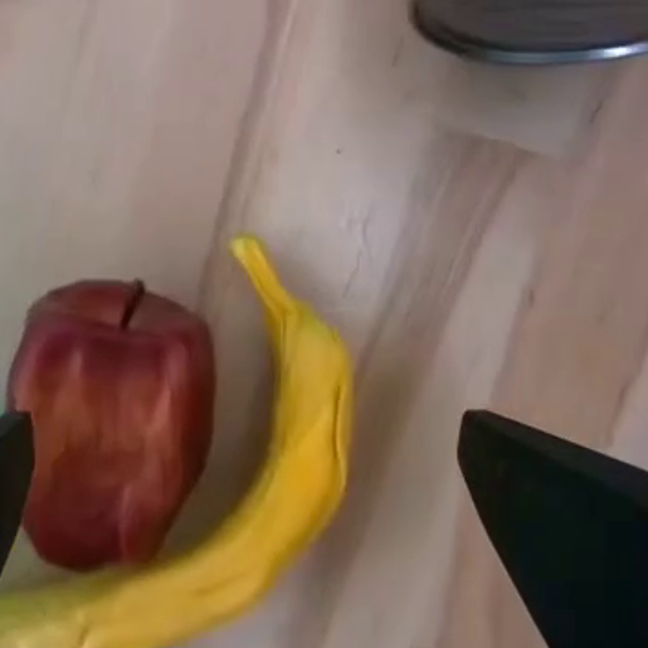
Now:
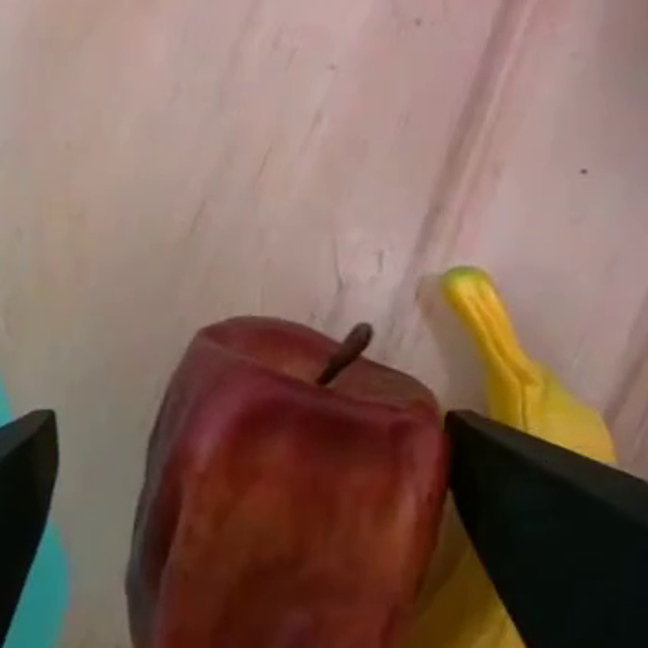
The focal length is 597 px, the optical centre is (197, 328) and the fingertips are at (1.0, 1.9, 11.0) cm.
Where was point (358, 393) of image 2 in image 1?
[138, 328]
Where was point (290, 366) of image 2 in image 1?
[103, 313]
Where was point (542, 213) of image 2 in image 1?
[310, 186]
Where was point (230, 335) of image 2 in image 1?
[64, 295]
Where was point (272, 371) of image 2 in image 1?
[84, 319]
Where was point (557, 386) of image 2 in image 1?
[309, 313]
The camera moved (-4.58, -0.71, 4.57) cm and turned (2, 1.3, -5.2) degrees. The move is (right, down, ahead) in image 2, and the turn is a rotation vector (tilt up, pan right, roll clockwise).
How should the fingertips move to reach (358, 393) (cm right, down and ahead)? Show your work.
In image 1: (138, 328)
Lens distortion: small
Without the rotation = (138, 328) rotated by (-2, -1.3, 5.2) degrees = (124, 343)
Parallax in x = 124 - 358 = -234 px
Pixels from centre = 124 - 197 = -73 px
Depth = (focal length × move right - pixels from centre × move ahead) / parallax = (597 × (-4.58) - (-73) × 4.57) / (-234) = (-2734.26 - (-333.61)) / (-234) = -2400.65 / (-234) = 10.3 cm
Right of the camera = (x - centre x) × depth / focal length = (358 - 197) × 10.3 / 597 = 2.8 cm
Down from the camera = (y - centre y) × depth / focal length = (393 - 328) × 10.3 / 597 = 1.1 cm
From the fingertips = (right, down, depth) - fingertips = (2.8, 1.1, 10.3) - (1.0, 1.9, 11.0) = (1.8, -0.8, -0.7) cm
If I closed now, would that point be between the fingertips? yes
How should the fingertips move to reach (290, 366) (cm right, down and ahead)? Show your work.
In image 1: (103, 313)
Lens distortion: small
Without the rotation = (103, 313) rotated by (-2, -1.3, 5.2) degrees = (90, 325)
Parallax in x = 90 - 290 = -200 px
Pixels from centre = 90 - 197 = -107 px
Depth = (focal length × move right - pixels from centre × move ahead) / parallax = (597 × (-4.58) - (-107) × 4.57) / (-200) = (-2734.26 - (-488.99)) / (-200) = -2245.27 / (-200) = 11.2 cm
Right of the camera = (x - centre x) × depth / focal length = (290 - 197) × 11.2 / 597 = 1.7 cm
Down from the camera = (y - centre y) × depth / focal length = (366 - 328) × 11.2 / 597 = 0.7 cm
From the fingertips = (right, down, depth) - fingertips = (1.7, 0.7, 11.2) - (1.0, 1.9, 11.0) = (0.7, -1.2, 0.2) cm
If I closed now, would that point be between the fingertips? maybe
